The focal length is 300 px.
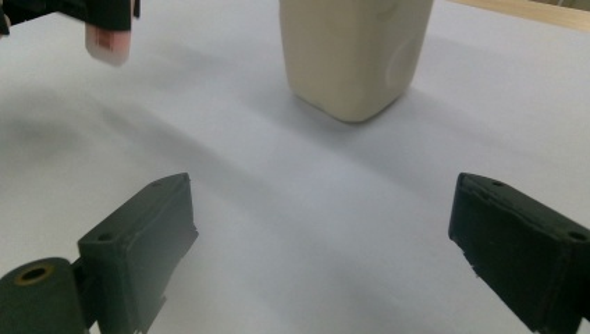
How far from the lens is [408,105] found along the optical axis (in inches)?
9.22

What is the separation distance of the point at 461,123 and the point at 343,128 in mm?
85

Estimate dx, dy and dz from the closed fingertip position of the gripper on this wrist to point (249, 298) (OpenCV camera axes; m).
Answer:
(-0.031, 0.059, 0.037)

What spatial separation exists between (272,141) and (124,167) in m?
0.11

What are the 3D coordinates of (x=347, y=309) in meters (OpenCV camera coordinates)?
(0.025, 0.068, 0.143)

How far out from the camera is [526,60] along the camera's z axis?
25.9 cm

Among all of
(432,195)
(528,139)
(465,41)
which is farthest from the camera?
(465,41)

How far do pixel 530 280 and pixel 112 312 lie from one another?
91 millimetres

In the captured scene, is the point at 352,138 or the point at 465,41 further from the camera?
the point at 465,41

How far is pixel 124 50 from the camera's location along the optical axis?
192mm

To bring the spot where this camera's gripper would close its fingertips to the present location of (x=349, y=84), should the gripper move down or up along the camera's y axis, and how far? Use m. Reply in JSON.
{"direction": "up", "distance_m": 0.059}

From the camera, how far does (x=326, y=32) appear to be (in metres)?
0.17

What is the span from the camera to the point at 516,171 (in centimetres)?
18.6

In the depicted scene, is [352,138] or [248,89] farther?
[248,89]

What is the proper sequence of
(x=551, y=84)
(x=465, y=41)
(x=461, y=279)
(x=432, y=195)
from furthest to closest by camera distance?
1. (x=465, y=41)
2. (x=551, y=84)
3. (x=432, y=195)
4. (x=461, y=279)

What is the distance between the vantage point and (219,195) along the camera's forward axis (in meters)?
0.19

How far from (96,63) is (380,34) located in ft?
0.97

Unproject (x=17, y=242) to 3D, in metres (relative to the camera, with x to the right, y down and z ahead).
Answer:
(-0.166, 0.046, 0.180)

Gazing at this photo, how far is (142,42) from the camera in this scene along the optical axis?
337mm

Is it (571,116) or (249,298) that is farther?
(571,116)

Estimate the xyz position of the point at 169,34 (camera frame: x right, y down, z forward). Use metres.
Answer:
(-0.143, -0.151, 0.343)

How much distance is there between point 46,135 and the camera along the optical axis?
0.799ft

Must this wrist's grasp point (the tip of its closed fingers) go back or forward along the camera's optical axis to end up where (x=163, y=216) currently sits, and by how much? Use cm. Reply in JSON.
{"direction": "back", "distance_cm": 3.7}

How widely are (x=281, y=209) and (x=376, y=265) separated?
0.06m

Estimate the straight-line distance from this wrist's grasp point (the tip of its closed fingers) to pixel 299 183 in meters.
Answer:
0.08

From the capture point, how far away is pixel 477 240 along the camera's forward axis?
3.29 inches

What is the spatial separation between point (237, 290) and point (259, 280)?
0.01 m
